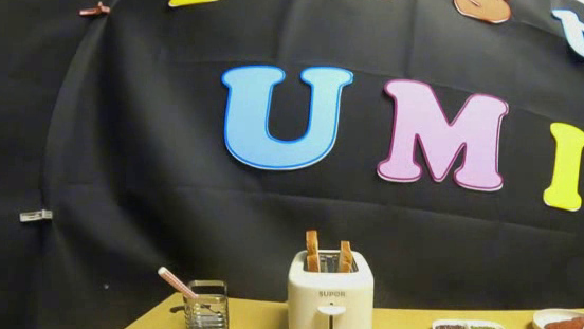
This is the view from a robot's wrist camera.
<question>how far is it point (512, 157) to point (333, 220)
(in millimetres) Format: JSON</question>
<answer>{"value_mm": 539}</answer>
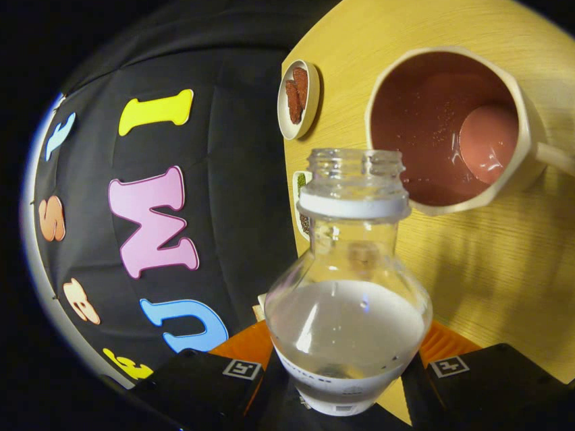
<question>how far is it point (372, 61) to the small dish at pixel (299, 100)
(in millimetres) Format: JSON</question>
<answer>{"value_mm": 208}</answer>
